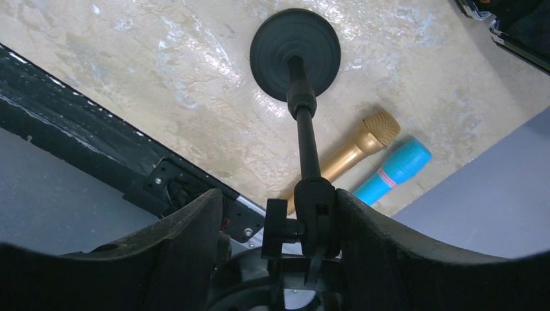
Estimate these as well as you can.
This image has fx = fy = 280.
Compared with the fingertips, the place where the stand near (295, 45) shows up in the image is higher.
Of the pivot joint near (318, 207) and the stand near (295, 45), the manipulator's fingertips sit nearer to the pivot joint.
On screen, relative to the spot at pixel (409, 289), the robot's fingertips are higher.
